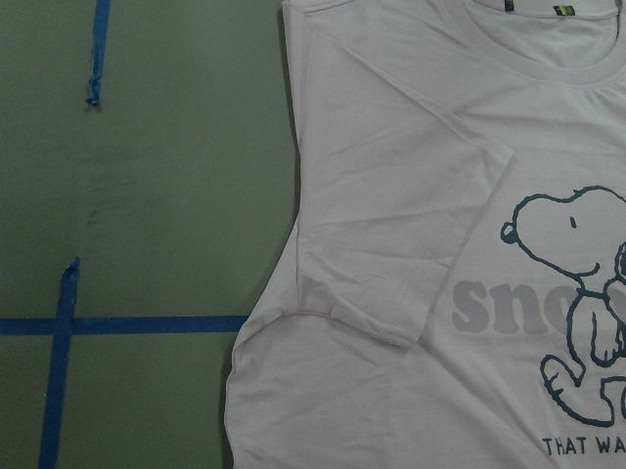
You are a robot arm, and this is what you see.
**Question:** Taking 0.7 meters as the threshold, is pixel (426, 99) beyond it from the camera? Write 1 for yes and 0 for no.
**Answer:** 0

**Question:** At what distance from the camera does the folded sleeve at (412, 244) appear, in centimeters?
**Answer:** 31.6

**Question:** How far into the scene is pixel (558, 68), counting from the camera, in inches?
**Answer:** 14.9

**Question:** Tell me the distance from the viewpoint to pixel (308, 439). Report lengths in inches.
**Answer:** 10.6

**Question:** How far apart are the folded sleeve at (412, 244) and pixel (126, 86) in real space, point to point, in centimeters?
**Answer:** 22.9

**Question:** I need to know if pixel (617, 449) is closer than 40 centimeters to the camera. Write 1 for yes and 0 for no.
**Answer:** 1

